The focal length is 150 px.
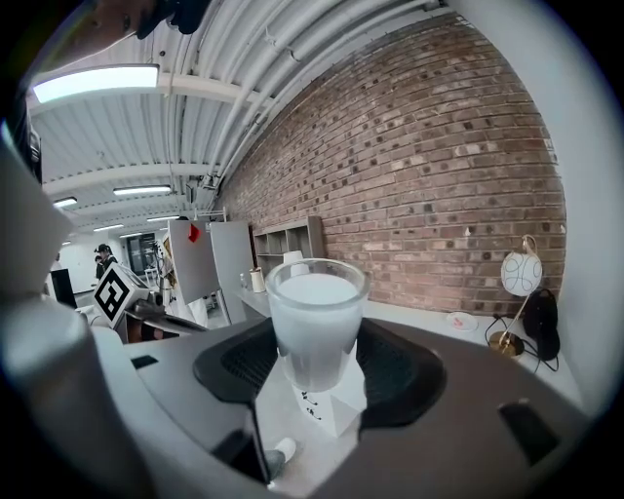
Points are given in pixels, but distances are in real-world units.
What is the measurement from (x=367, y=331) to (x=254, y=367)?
0.068 meters

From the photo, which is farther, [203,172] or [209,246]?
[203,172]

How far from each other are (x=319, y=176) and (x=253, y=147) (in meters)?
1.386

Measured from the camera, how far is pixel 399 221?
2.279ft

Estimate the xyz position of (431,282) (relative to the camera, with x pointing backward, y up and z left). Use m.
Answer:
(-0.615, -0.170, -0.578)

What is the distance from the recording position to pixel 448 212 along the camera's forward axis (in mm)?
523

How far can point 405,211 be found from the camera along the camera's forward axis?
2.178ft

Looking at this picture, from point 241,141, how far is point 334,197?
1.632m

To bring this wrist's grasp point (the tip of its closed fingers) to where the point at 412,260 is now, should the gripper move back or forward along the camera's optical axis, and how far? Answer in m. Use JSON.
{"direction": "forward", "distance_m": 0.566}

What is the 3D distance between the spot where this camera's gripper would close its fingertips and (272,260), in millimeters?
1554

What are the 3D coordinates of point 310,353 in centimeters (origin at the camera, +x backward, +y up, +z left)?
(-6.7, -5.5, 0.3)

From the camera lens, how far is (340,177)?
894mm

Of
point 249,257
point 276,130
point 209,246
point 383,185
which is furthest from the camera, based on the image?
point 249,257

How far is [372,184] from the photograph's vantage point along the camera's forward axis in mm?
757

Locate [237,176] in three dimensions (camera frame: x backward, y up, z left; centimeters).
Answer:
(-223.1, 123.2, 134.8)

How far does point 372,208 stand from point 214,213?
3177 mm

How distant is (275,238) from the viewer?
1405 mm

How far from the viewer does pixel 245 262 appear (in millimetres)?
1860

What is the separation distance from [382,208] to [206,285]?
1.862 meters

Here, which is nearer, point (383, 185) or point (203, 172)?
point (383, 185)

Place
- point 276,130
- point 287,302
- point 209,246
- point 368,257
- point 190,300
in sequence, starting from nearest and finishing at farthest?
point 287,302, point 368,257, point 190,300, point 276,130, point 209,246

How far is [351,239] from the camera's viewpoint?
915 millimetres

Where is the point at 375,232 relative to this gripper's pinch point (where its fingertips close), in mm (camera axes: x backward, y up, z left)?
(-688, 141, -348)

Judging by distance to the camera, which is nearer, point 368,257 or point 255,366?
point 255,366

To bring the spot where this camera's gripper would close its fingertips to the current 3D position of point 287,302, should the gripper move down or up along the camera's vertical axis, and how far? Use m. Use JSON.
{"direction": "up", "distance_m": 0.029}

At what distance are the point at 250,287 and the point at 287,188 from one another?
1.029 metres

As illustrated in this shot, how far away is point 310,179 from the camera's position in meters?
1.079
